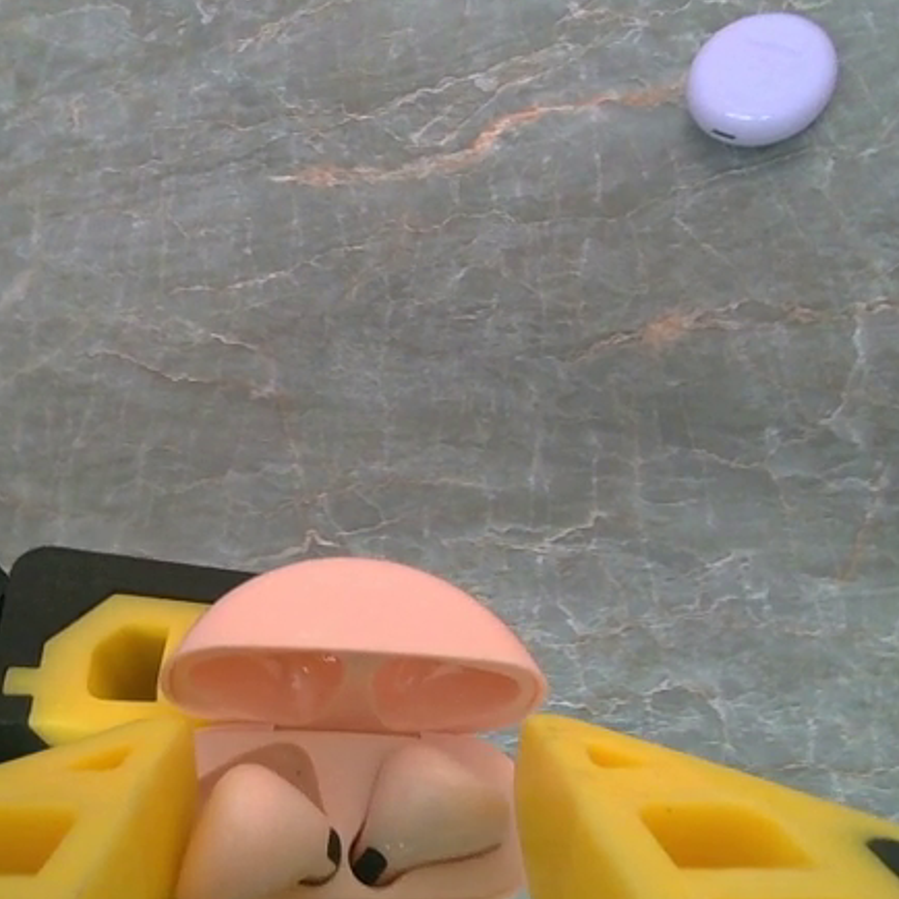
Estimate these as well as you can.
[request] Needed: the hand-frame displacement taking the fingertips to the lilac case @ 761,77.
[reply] 14.5 cm to the right, 6.6 cm up and 24.6 cm forward to reach the lilac case @ 761,77.
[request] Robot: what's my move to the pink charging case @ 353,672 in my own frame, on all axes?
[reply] The fingertips need to go 0.0 cm to the left, 0.4 cm up and 0.9 cm forward.
